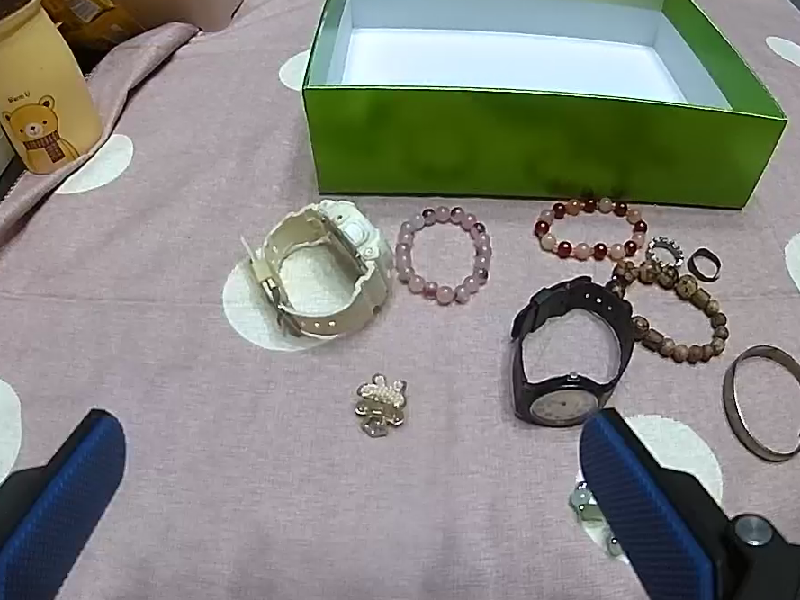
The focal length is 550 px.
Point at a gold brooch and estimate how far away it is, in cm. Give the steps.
Pixel: (382, 400)
Edge pixels: (377, 436), (383, 374)
Size in pixels = √((383 − 377)² + (436 − 374)²) = 62 px
Real size ≈ 2.7 cm
Distance from the camera = focal length × real size ÷ size in pixels = 550 × 2.7 ÷ 62 = 24.0 cm
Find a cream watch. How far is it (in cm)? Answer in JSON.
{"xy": [337, 226], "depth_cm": 25.1}
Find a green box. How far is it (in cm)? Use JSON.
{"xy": [457, 72], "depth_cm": 39.0}
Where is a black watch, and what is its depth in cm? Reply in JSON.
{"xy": [562, 400], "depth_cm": 20.6}
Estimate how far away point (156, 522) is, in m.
0.202
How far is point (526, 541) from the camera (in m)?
0.189
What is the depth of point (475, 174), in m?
0.294
